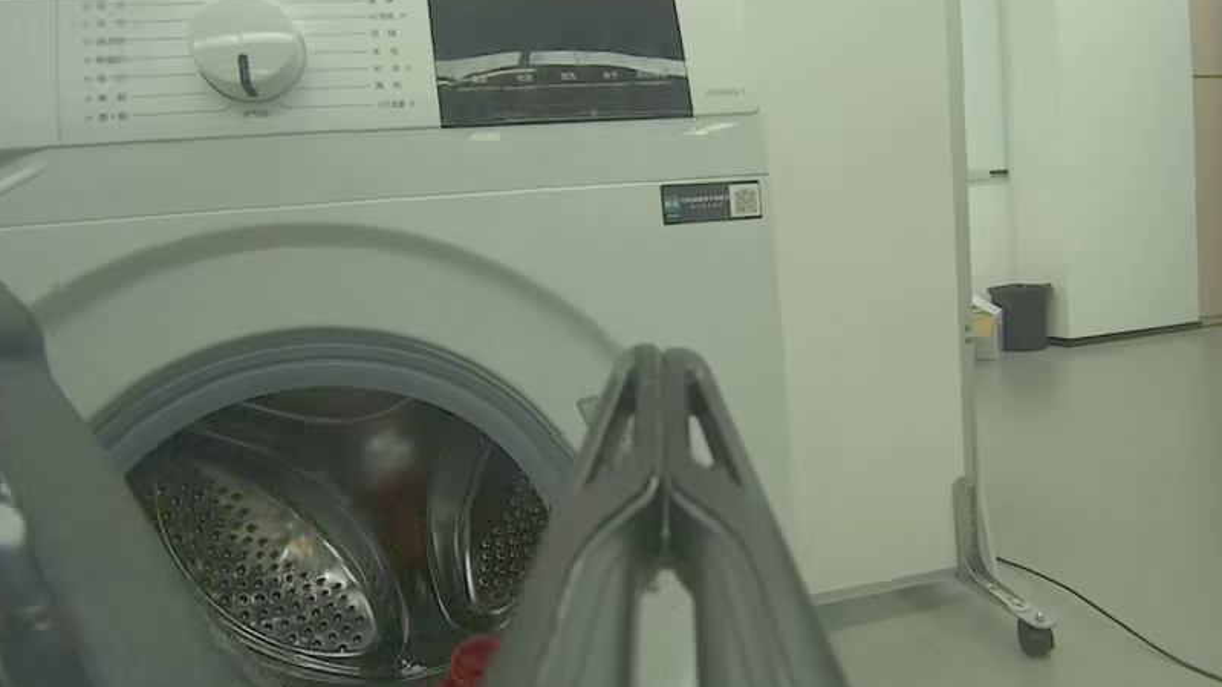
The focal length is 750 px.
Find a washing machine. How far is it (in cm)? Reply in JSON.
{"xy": [337, 199], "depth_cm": 38.8}
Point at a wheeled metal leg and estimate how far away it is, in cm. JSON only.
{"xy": [976, 574], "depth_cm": 117.1}
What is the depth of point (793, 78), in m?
1.042
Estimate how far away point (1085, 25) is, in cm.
295.2
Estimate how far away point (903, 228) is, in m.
1.131
